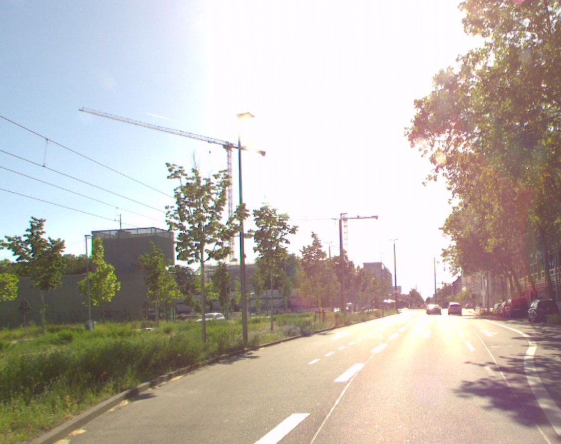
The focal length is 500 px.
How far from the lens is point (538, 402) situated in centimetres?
643

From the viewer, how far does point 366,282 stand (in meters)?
52.6

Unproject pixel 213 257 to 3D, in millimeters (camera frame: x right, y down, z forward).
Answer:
(-1899, 1118, 16517)

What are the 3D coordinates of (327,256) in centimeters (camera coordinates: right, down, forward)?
(312, 214, 3266)

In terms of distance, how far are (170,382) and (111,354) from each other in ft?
3.99

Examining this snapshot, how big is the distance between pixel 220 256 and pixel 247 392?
314 inches

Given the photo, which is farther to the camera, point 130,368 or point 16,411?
point 130,368

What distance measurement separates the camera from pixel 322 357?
1437 centimetres

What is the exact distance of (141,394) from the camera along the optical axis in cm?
964

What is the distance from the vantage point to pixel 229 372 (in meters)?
12.0

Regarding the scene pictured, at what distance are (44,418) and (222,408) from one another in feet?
7.30

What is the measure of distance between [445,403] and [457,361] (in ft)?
17.5

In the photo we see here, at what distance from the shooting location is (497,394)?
7.29 metres

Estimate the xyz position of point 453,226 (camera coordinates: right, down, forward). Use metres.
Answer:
(22.35, 0.17, 61.96)

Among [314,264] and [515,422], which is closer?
[515,422]

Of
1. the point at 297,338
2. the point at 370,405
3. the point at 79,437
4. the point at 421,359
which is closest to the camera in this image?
the point at 79,437

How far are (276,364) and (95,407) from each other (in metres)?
5.78

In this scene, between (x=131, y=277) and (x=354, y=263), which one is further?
(x=131, y=277)

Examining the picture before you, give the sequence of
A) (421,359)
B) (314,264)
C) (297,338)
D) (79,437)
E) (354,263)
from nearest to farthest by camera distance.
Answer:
(79,437), (421,359), (297,338), (314,264), (354,263)

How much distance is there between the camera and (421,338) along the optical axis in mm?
19954

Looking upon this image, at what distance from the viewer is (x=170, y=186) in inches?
627

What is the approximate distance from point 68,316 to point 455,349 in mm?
53465

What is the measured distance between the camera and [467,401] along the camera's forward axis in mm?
6874
